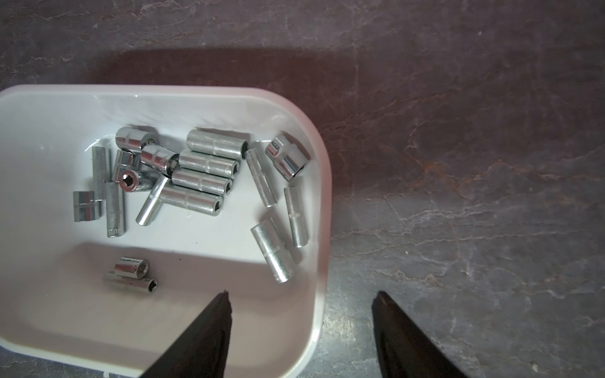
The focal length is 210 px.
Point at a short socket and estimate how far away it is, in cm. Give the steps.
Pixel: (133, 139)
Opposite edges: (115, 136), (149, 144)
Span in pixels = √((149 - 115)² + (144 - 136)²) = 35 px
True span ≈ 3.1 cm
Depth = focal length · true span / span in pixels = 210 · 3.1 / 35 = 18.6 cm
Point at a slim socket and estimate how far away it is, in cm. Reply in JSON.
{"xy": [253, 159], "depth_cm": 17.7}
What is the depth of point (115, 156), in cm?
19.9
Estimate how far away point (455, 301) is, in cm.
16.6
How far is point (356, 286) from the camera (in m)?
0.174
